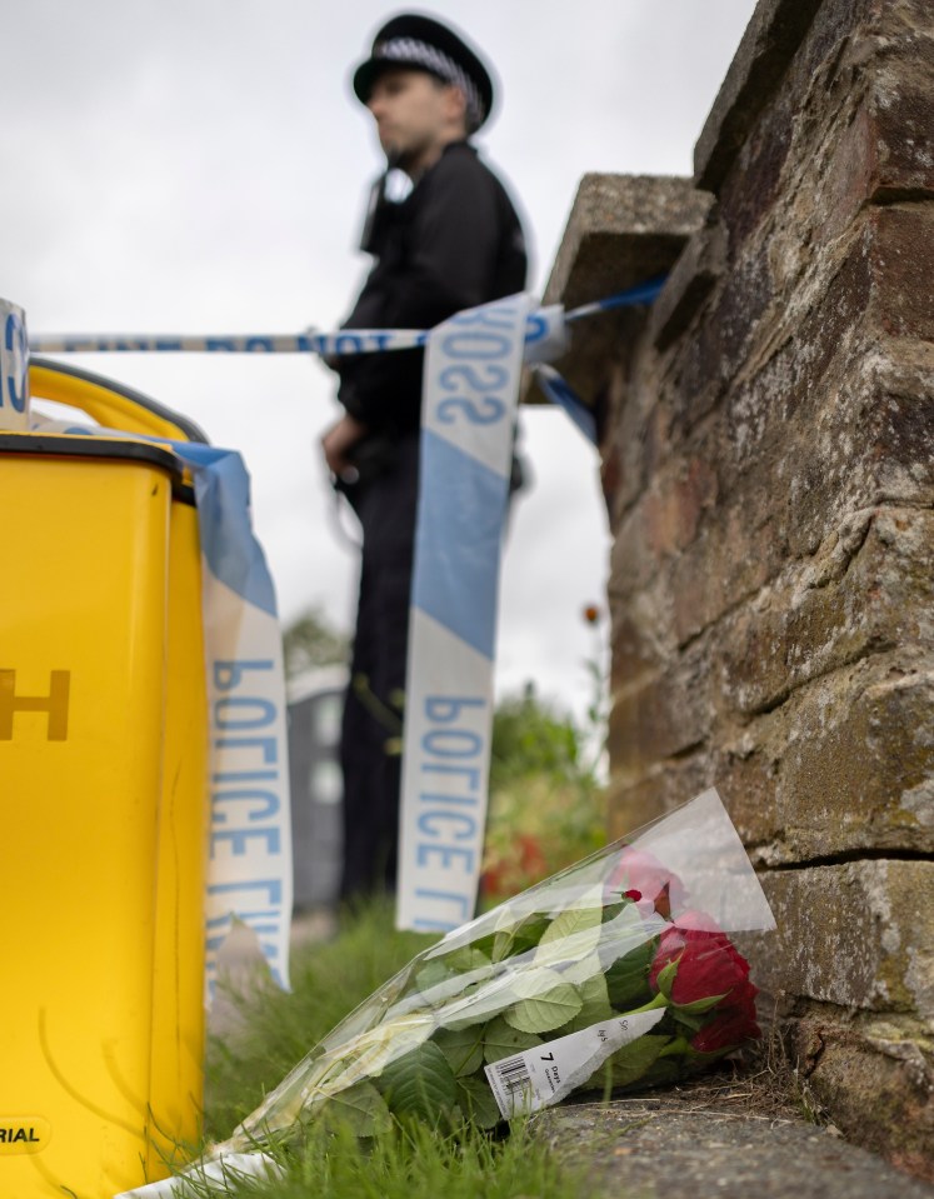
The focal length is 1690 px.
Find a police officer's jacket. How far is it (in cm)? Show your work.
Position in the image: (430, 279)
Edges: (363, 419), (483, 164)
Span in pixels = √((483 - 363)² + (419 - 164)²) = 282 px
Real span ≈ 53.3 cm
Depth = focal length × real span / span in pixels = 1690 × 53.3 / 282 = 319.4 cm
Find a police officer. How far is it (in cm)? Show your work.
Position in the image: (385, 389)
Edges: (354, 895), (441, 26)
Span in pixels = √((441 - 354)² + (895 - 26)²) = 873 px
Real span ≈ 170.5 cm
Depth = focal length × real span / span in pixels = 1690 × 170.5 / 873 = 330.1 cm
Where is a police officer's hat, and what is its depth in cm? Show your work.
Position in the image: (429, 58)
Edges: (373, 41), (492, 85)
Span in pixels = √((492 - 373)² + (85 - 41)²) = 127 px
Real span ≈ 25.4 cm
Depth = focal length × real span / span in pixels = 1690 × 25.4 / 127 = 338.0 cm
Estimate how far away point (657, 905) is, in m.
2.026
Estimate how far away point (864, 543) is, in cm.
192.0
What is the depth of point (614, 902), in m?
2.022
